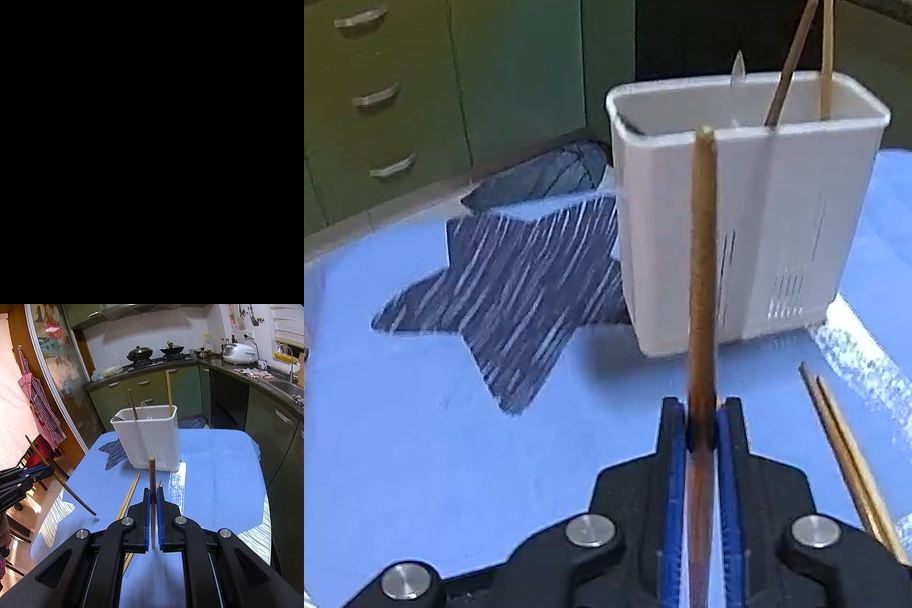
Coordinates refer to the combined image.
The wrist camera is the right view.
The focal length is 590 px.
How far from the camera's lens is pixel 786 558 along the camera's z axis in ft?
0.25

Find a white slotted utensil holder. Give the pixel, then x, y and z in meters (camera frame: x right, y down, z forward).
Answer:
(748, 212), at (0.073, -0.048, 0.298)

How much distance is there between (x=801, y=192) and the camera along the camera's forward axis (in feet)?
0.96

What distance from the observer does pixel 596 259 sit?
444mm

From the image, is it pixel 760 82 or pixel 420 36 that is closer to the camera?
pixel 760 82

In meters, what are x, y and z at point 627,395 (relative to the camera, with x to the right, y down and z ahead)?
(0.012, 0.055, 0.354)

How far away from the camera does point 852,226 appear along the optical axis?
32.2 cm

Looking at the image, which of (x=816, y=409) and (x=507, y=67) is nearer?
(x=816, y=409)

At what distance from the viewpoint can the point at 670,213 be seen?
0.29m

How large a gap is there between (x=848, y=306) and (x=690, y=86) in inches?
7.73

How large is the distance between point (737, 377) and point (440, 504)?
0.20 m

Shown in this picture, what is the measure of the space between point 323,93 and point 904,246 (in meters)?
1.41

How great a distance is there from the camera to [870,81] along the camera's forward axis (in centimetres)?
86.9

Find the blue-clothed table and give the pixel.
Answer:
[512,460]

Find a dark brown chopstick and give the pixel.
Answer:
(701, 269)

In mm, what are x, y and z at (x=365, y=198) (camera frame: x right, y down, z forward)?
(-714, -293, 1594)

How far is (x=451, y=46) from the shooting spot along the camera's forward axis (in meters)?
1.44

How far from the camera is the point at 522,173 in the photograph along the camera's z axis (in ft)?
5.99

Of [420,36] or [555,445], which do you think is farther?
[420,36]

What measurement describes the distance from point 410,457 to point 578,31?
5.152 ft
